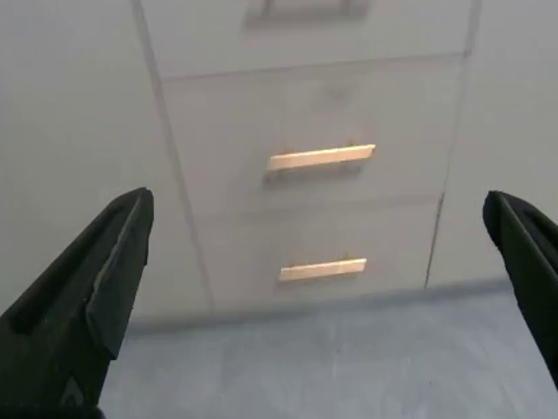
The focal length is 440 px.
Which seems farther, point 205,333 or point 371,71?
point 205,333

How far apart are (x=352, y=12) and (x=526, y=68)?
27.7cm

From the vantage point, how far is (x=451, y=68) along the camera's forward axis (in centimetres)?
60.5

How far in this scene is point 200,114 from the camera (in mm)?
604

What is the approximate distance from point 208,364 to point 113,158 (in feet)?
1.33

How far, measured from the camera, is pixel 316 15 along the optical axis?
1.777 feet

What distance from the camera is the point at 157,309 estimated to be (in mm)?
852

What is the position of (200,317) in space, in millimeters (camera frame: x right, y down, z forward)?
(-156, 216, 874)

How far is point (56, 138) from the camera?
1.989ft

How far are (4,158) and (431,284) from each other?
78.5 cm

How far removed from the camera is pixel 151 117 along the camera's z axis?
601 mm

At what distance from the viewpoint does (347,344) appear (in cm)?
80.7

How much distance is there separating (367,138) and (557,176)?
0.37 meters

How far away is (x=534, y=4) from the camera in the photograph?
0.56 m

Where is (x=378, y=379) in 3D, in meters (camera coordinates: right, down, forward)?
(0.173, 0.296, 0.753)

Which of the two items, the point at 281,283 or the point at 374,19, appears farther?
the point at 281,283

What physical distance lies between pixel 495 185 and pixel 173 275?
58.0cm

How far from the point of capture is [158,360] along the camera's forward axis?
2.674ft

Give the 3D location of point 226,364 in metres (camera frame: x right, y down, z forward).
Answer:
(-0.094, 0.282, 0.794)

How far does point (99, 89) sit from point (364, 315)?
0.61 m
